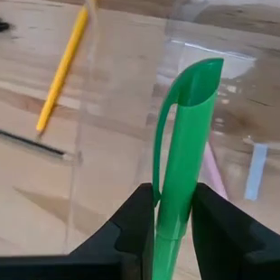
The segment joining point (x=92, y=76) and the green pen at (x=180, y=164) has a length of 18.1 cm.
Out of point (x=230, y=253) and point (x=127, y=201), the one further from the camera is point (x=127, y=201).
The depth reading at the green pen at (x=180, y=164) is 9.6 cm.
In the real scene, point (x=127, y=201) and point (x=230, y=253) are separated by 3.4 cm, point to point.
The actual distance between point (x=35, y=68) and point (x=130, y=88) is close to 9.8 cm.
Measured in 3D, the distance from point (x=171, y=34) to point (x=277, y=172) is 13.2 cm.
